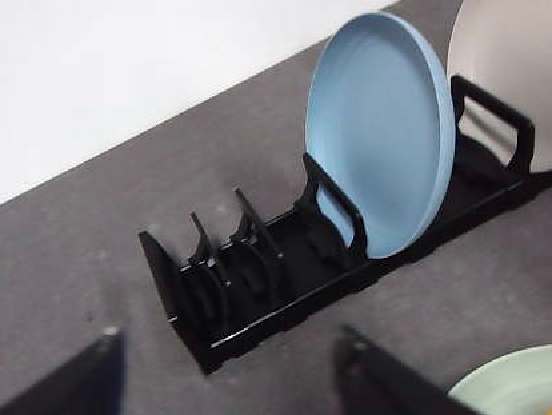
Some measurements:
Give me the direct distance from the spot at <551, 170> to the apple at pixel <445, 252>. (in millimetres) Not in this picture
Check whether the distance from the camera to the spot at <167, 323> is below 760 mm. Yes
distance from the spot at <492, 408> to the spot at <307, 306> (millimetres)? 165 mm
